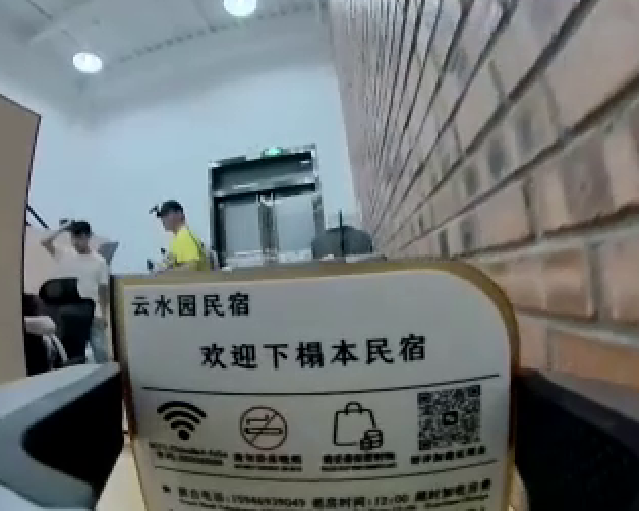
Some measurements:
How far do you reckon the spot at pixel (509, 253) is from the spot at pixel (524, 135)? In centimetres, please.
11.5 cm.
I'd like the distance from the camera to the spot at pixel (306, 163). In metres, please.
4.698 m.
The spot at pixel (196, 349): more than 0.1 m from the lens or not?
No.
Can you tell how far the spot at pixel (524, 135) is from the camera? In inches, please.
8.4 in.
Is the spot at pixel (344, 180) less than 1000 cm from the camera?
Yes.
